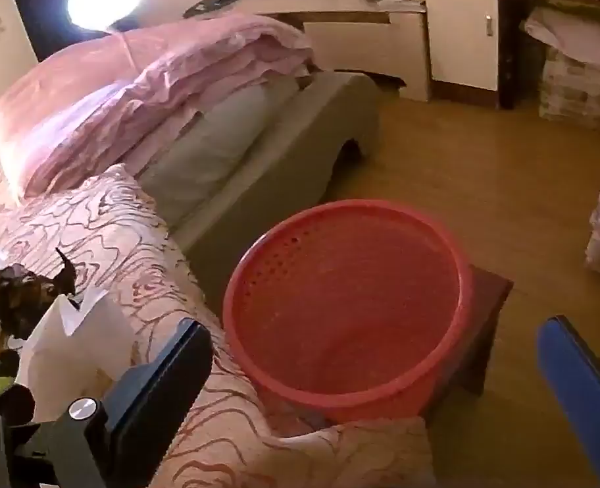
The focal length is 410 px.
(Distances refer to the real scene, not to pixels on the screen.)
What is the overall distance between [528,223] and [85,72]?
1412 millimetres

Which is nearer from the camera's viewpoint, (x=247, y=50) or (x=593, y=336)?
(x=593, y=336)

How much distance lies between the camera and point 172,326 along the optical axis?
28.3 centimetres

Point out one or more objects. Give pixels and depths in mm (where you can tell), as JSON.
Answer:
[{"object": "red mesh basket", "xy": [345, 299]}, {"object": "low dark stool", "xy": [485, 319], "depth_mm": 460}, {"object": "wooden floor", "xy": [510, 188], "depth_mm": 1075}]

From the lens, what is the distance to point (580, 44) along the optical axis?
1009 mm

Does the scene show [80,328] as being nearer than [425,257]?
Yes

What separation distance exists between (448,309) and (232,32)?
0.915m

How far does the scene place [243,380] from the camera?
10.65 inches

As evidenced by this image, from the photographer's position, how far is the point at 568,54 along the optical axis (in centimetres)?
103.6

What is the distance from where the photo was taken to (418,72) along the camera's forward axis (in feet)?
4.788

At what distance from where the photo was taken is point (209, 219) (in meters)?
0.927

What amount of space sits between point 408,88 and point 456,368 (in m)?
1.390

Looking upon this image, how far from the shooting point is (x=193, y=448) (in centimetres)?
21.3

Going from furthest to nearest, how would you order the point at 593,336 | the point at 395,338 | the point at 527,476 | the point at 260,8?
the point at 260,8 → the point at 593,336 → the point at 527,476 → the point at 395,338

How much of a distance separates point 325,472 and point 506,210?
1011 millimetres

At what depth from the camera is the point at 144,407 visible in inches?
3.06

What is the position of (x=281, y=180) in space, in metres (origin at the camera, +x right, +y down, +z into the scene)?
(-0.051, -0.163, 1.051)

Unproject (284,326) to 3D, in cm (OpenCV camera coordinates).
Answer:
(-1.7, 8.4, 41.1)
